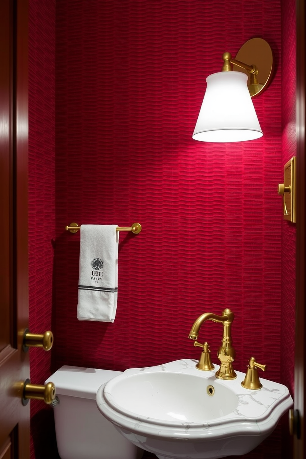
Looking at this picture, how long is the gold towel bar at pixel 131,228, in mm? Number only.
242
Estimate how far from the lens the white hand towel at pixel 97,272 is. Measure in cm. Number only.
188.9
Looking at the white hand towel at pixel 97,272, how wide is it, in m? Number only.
0.119
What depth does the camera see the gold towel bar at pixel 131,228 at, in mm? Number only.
1893
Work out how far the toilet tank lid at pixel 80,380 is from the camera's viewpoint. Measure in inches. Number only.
72.7
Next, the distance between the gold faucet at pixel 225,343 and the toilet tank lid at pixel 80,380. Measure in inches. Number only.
18.5
